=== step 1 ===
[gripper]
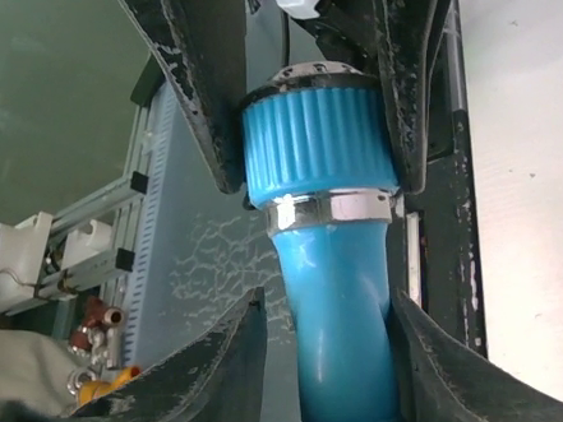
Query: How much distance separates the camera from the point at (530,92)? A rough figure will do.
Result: 44 cm.
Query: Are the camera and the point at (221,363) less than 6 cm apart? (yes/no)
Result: No.
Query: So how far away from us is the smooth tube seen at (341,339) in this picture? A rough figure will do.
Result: 11 cm.
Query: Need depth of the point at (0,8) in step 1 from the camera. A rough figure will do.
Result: 176 cm.
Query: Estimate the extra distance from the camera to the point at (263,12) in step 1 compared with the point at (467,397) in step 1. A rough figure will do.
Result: 70 cm.
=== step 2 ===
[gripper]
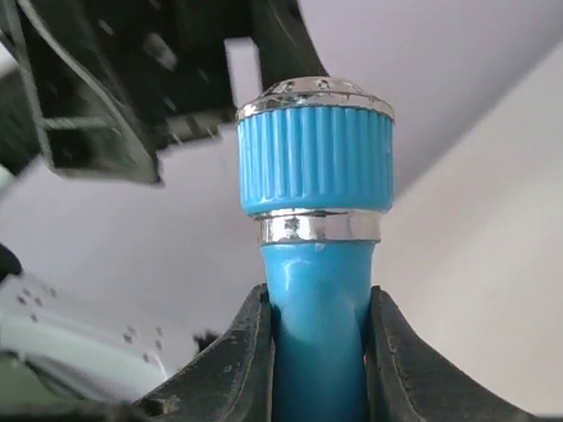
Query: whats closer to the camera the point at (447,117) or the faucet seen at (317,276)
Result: The faucet seen at (317,276).
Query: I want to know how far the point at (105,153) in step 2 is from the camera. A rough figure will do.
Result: 24 cm.
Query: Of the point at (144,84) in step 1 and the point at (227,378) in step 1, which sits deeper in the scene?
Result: The point at (144,84) in step 1.
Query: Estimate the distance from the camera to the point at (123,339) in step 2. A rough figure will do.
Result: 52 cm.
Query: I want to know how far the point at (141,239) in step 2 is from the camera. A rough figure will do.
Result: 83 cm.
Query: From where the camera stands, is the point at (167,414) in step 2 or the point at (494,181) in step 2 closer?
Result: The point at (167,414) in step 2.
